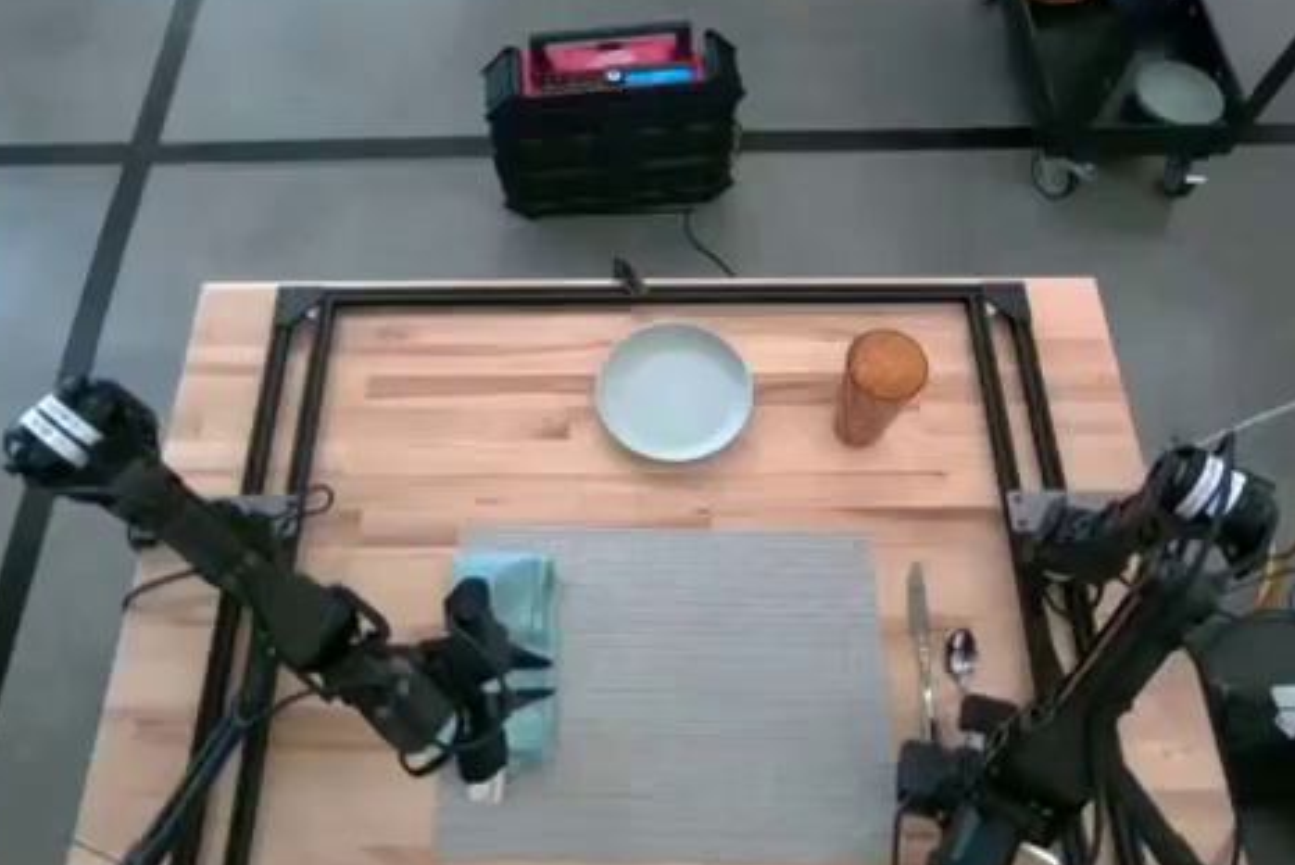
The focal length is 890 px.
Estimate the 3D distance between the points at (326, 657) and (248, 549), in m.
0.115
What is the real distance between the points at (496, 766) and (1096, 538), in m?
0.592
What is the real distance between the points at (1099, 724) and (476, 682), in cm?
51.0
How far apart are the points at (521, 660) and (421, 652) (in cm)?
11.2
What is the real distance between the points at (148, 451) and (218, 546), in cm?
9.0
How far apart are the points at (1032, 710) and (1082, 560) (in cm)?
23.0
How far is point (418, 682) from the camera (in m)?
0.715
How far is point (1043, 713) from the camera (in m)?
0.704
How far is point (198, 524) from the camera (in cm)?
68.9
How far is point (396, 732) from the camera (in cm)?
70.5
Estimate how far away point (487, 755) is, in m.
0.779
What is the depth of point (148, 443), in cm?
68.9
